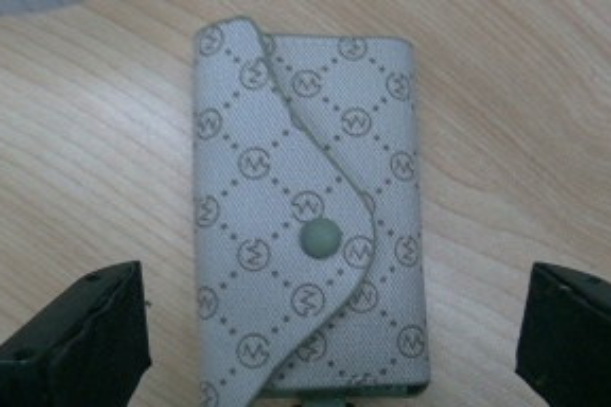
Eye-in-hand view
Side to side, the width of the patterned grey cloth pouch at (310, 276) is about 6.1 cm.
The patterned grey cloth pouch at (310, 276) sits 11.3 cm from the camera.
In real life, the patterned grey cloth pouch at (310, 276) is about 9.8 cm long.
